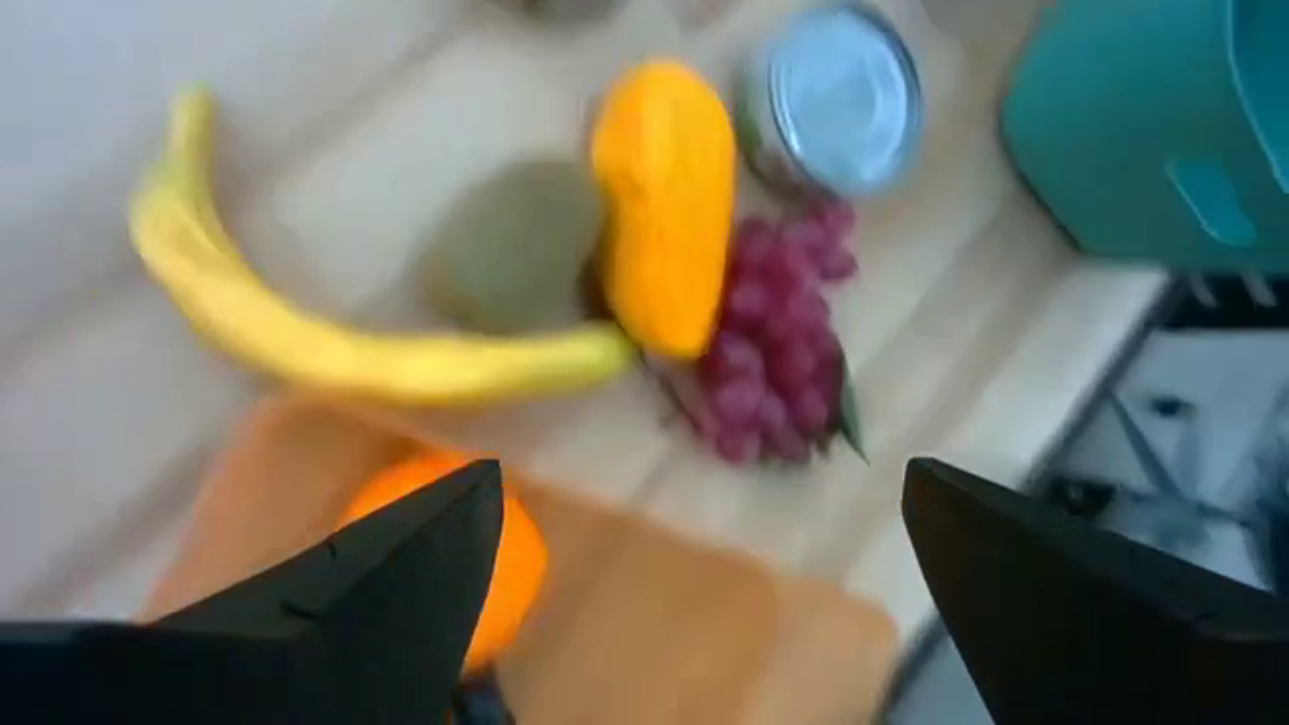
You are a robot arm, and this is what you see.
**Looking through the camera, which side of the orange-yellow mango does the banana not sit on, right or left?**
Right

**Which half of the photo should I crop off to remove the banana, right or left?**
Left

